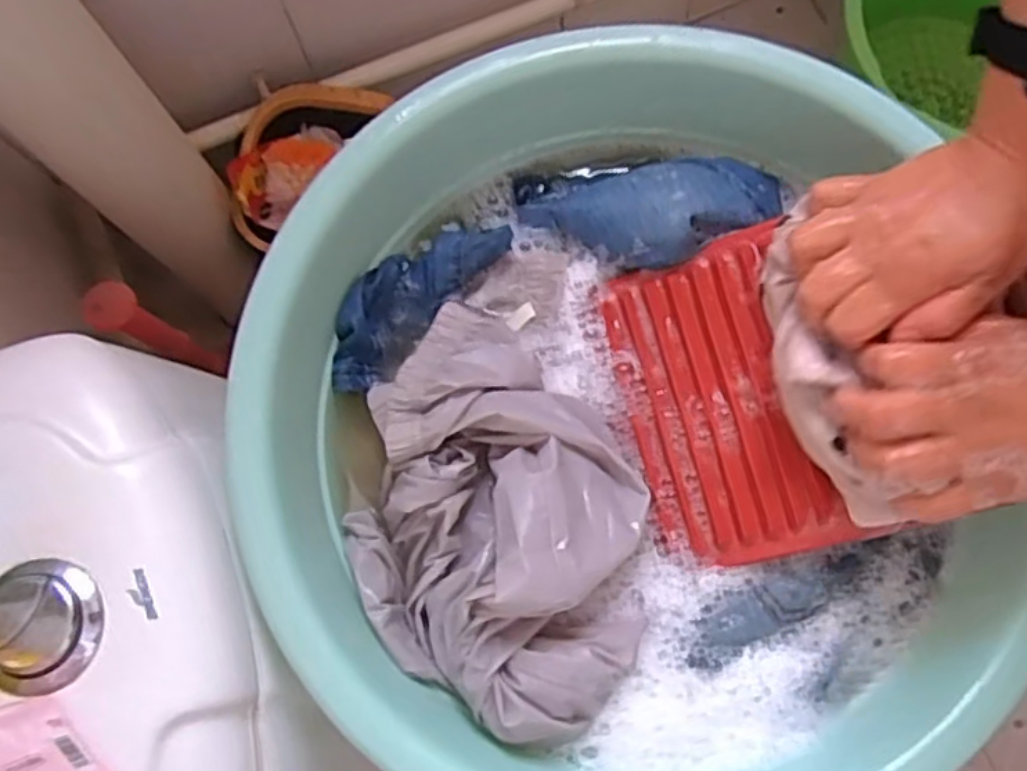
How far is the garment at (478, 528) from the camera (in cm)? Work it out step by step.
Edge pixels: (437, 314), (582, 733)
True size ~ 25.7 cm
Size in the image = sqrt((582 - 437)**2 + (733 - 314)**2) = 443 px
Focal length ~ 830 px
Distance from the camera = focal length * true size / size in the image = 830 * 25.7 / 443 = 48.2 cm
